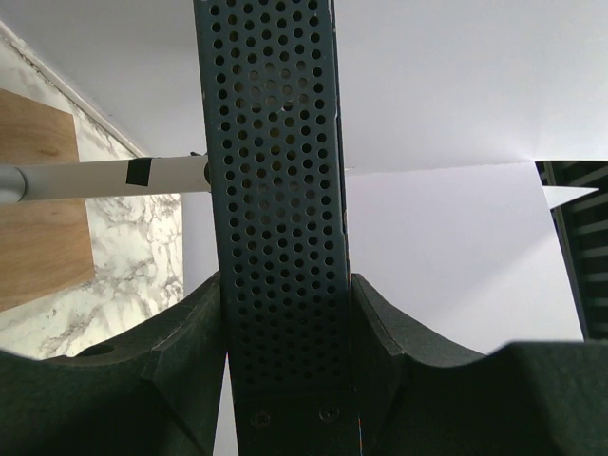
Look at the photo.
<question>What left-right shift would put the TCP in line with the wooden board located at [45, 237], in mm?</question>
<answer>I'd say 290 millimetres left.</answer>
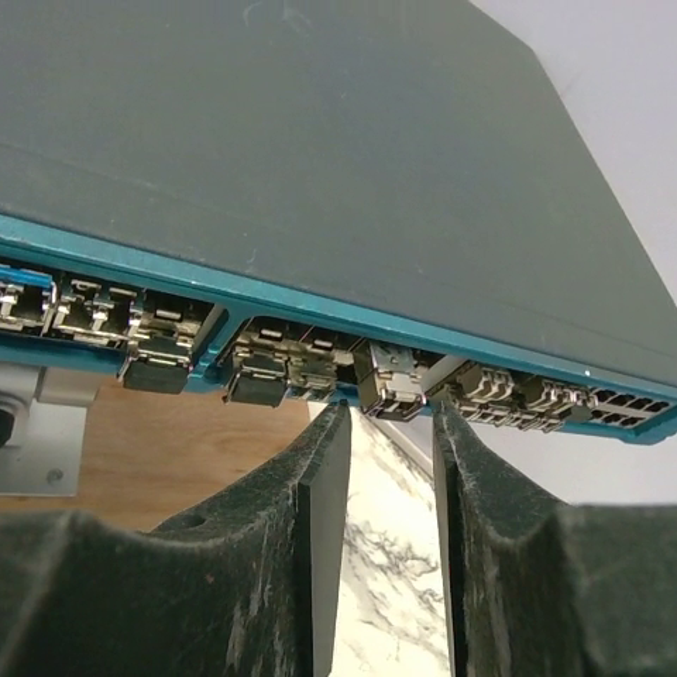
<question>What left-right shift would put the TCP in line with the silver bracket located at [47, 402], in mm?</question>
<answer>I'd say 202 millimetres left.</answer>
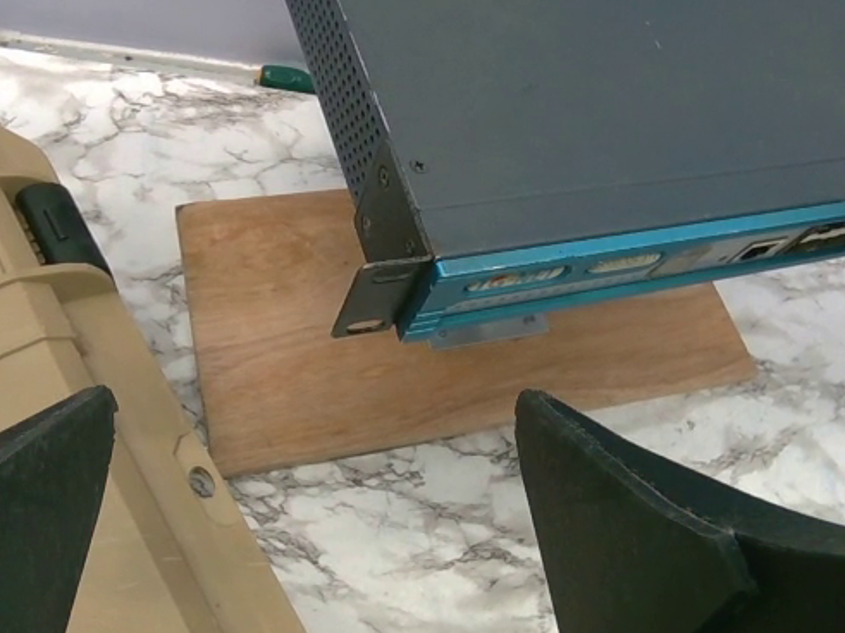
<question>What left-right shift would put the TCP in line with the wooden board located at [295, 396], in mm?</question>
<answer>I'd say 28 millimetres left.</answer>
